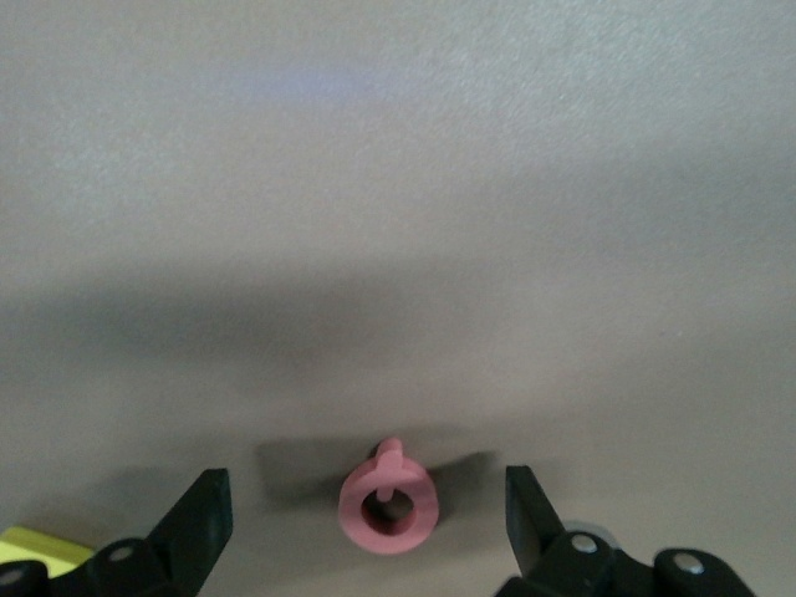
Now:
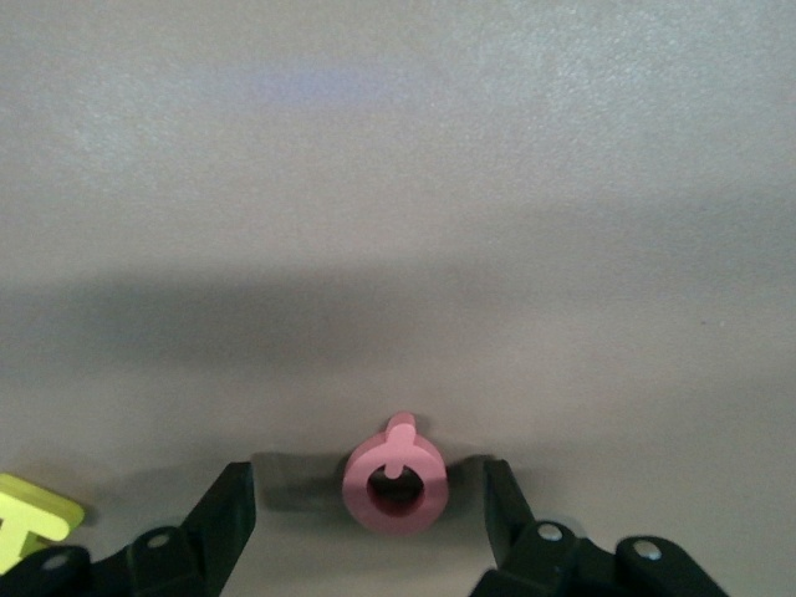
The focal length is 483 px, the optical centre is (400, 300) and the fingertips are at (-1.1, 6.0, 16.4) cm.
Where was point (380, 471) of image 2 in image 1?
[373, 495]
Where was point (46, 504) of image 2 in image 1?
[54, 550]
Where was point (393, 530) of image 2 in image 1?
[388, 548]
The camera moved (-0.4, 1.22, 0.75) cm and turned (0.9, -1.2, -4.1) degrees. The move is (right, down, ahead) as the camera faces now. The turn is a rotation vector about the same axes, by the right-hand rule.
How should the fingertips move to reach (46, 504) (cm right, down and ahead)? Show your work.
In image 1: (54, 550)
Lens distortion: small
Without the rotation = (54, 550) rotated by (-0.9, 1.2, 4.1) degrees = (49, 531)
Disparity in y = 531 - 504 = 27 px
Pixels from centre = 531 - 300 = 231 px
Depth = (focal length * move down - pixels from centre * move ahead) / disparity = (483 * 1.22 - 231 * 0.75) / 27 = (589.26 - 173.25) / 27 = 416.01 / 27 = 15.4 cm
Right of the camera = (x - centre x) * depth / focal length = (46 - 400) * 15.4 / 483 = -11.3 cm
Down from the camera = (y - centre y) * depth / focal length = (504 - 300) * 15.4 / 483 = 6.5 cm
Offset = (right, down, depth) - fingertips = (-11.3, 6.5, 15.4) - (-1.1, 6.0, 16.4) = (-10.2, 0.5, -1.0) cm
If I closed now, would that point be between the fingertips? no
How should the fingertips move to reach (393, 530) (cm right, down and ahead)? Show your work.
In image 1: (388, 548)
Lens distortion: small
Without the rotation = (388, 548) rotated by (-0.9, 1.2, 4.1) degrees = (380, 556)
Disparity in y = 556 - 530 = 26 px
Pixels from centre = 556 - 300 = 256 px
Depth = (focal length * move down - pixels from centre * move ahead) / disparity = (483 * 1.22 - 256 * 0.75) / 26 = (589.26 - 192) / 26 = 397.26 / 26 = 15.3 cm
Right of the camera = (x - centre x) * depth / focal length = (393 - 400) * 15.3 / 483 = -0.2 cm
Down from the camera = (y - centre y) * depth / focal length = (530 - 300) * 15.3 / 483 = 7.3 cm
Offset = (right, down, depth) - fingertips = (-0.2, 7.3, 15.3) - (-1.1, 6.0, 16.4) = (0.9, 1.3, -1.1) cm
If I closed now, would that point be between the fingertips? maybe
